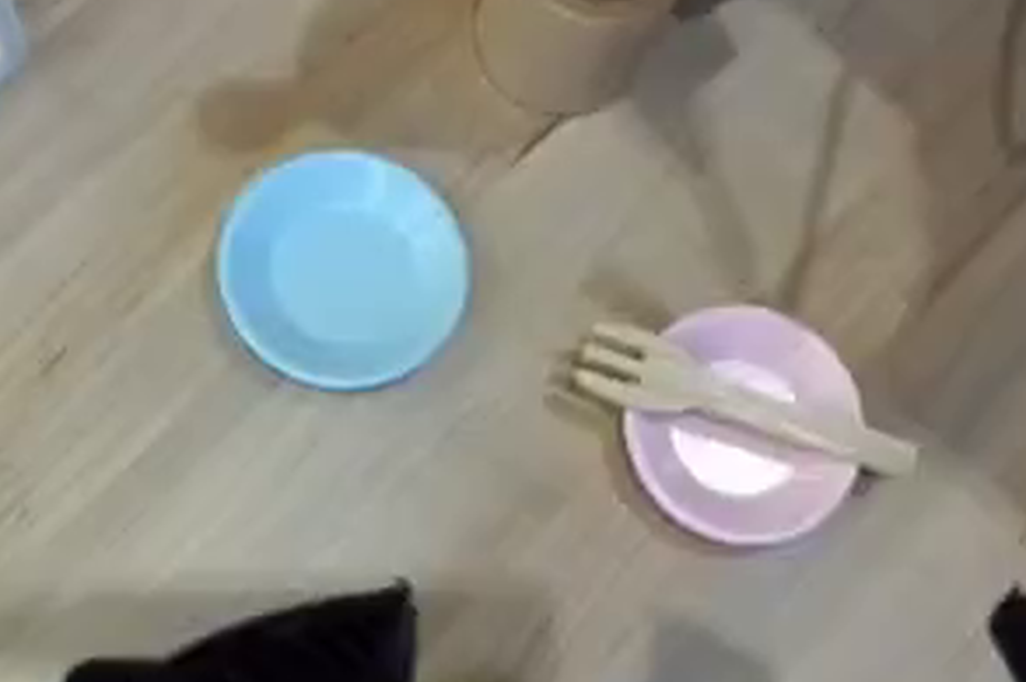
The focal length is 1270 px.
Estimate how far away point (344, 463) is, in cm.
40.7
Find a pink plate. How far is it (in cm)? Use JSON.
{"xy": [747, 487], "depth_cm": 41.4}
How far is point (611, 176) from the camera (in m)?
0.432
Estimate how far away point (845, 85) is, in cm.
44.8
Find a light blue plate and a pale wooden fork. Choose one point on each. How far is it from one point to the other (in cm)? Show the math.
Light blue plate: at (341, 236), depth ≈ 41.4 cm
Pale wooden fork: at (635, 372), depth ≈ 40.4 cm
Gap in the image plane ≈ 10.4 cm
Depth gap = 41.4 − 40.4 = 1.0 cm
Straight-line distance = √(gap in the image plane² + depth gap²) = √(10.4² + 1.0²) = 10.4 cm
